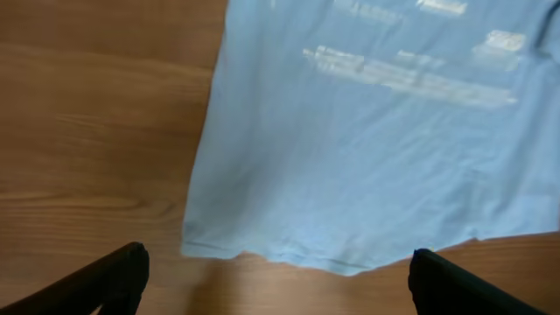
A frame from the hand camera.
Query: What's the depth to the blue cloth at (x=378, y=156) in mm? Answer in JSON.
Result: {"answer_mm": 349}
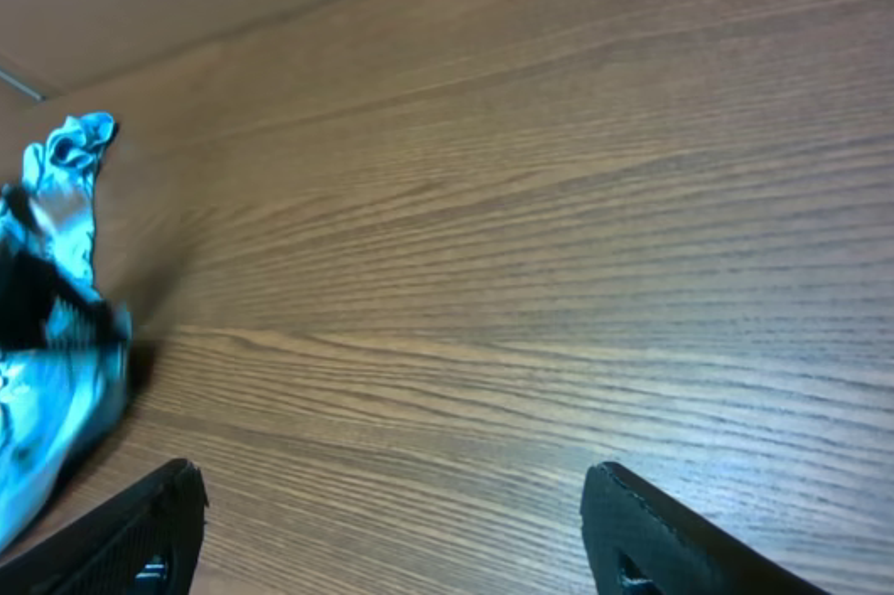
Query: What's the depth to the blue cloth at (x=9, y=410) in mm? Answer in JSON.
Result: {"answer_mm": 394}
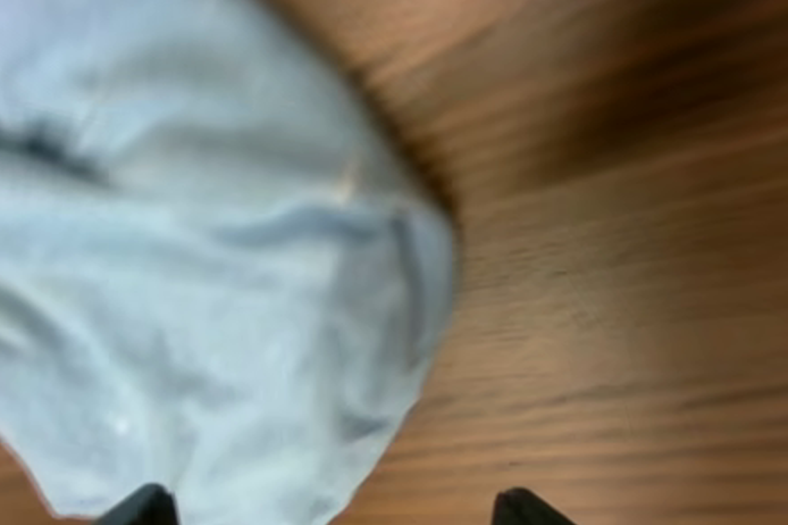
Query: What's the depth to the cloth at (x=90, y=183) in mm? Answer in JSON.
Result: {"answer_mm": 156}
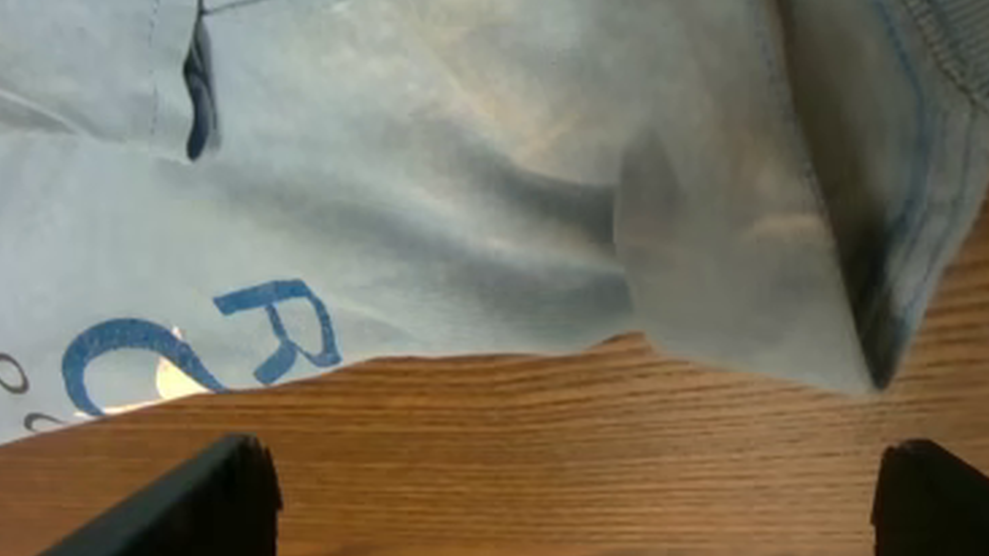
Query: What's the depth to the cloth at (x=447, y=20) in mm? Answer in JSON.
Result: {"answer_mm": 169}
